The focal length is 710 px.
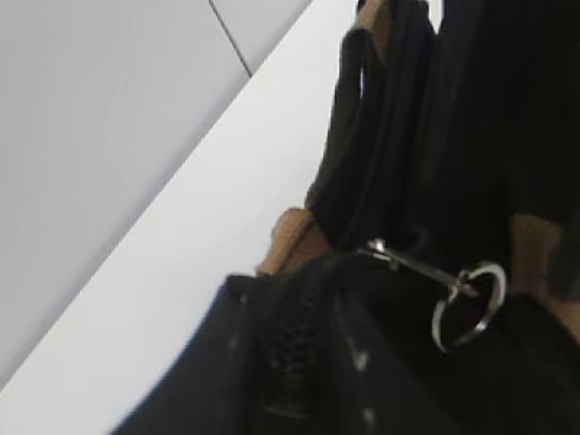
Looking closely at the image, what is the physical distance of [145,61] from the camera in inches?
19.68

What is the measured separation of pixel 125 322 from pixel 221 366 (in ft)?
1.371

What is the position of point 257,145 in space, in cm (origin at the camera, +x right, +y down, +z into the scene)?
(-2.5, -5.5, 53.8)

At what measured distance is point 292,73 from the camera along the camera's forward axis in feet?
1.873

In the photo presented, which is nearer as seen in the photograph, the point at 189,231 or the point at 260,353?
the point at 260,353

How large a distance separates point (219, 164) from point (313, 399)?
0.447 m

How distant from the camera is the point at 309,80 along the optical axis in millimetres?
556

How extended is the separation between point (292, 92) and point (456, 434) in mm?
493

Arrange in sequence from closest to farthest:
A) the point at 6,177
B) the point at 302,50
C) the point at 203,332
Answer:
the point at 203,332 → the point at 6,177 → the point at 302,50

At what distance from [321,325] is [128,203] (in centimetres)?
44.7

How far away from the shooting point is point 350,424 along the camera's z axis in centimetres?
8.3

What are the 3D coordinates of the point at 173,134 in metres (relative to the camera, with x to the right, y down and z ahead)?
(-0.090, -0.064, 0.543)

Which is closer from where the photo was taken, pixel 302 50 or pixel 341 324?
pixel 341 324

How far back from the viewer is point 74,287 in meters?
0.521

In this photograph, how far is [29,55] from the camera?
0.431 m

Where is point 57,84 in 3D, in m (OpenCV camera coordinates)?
(-0.150, -0.086, 0.452)

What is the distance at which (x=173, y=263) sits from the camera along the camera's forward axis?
50.6cm

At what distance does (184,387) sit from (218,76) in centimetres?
49.0

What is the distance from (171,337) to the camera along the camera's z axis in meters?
0.469

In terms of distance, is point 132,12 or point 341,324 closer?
point 341,324

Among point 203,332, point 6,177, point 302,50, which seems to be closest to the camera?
point 203,332

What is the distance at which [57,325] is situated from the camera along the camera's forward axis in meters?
0.517

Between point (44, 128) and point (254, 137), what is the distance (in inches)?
6.26
